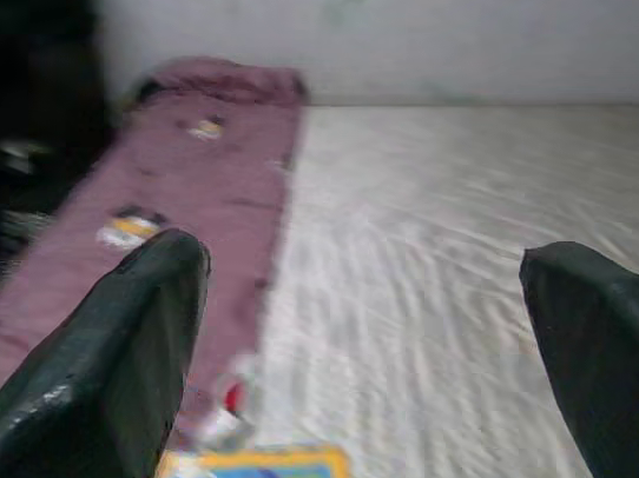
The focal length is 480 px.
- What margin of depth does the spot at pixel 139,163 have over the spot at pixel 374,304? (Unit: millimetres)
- About 349 mm
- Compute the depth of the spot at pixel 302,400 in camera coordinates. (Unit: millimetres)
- About 565 mm
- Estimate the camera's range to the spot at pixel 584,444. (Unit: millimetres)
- About 79 mm
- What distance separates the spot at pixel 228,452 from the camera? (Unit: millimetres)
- About 502 mm
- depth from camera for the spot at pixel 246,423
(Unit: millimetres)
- About 536 mm
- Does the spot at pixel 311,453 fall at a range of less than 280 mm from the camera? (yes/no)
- No
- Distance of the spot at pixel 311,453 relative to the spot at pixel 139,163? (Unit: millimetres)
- About 769 mm
